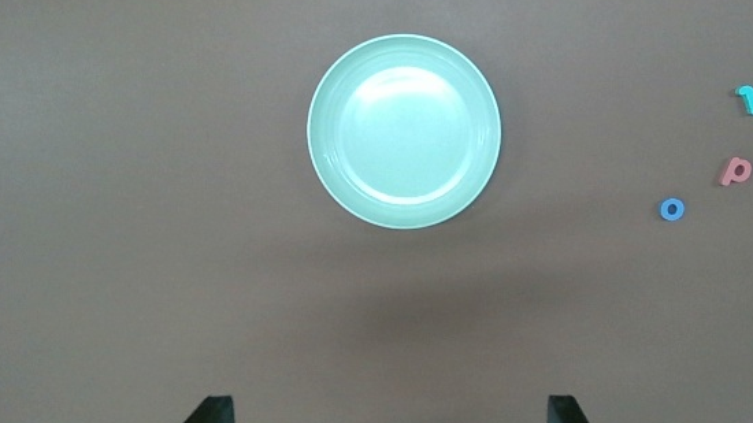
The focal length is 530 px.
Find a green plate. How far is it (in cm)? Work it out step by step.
Position in the image: (404, 119)
Endpoints: (307, 131), (500, 131)
Apparent size = 500 − 307 = 193 px
Real size ≈ 19.7 cm
Distance from the camera = focal length × real size / apparent size = 530 × 19.7 / 193 = 54.1 cm
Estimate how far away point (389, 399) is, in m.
0.618
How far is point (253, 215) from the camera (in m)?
0.584
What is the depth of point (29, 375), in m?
0.623
